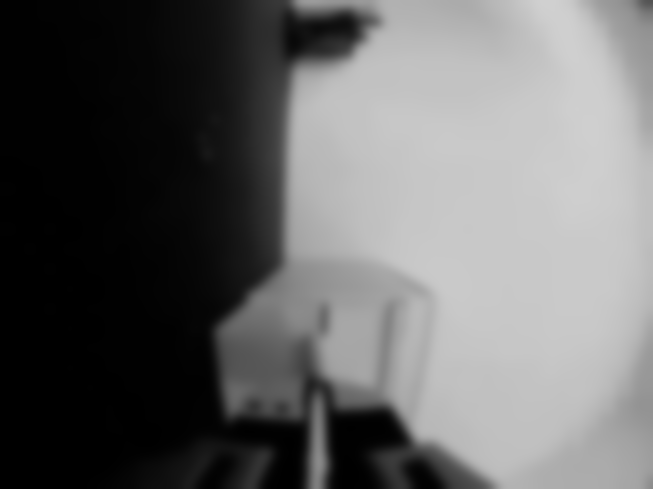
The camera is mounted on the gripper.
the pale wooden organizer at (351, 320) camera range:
18.4 centimetres
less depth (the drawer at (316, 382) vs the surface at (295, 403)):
the surface at (295, 403)
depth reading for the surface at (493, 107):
38.1 centimetres
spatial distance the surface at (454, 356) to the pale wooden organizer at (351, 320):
33.2 centimetres
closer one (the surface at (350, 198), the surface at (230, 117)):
the surface at (230, 117)
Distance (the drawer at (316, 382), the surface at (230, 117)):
15.5 centimetres
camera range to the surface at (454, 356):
39.8 centimetres
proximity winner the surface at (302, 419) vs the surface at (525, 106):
the surface at (302, 419)
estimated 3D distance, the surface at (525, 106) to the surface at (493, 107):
10.7 centimetres
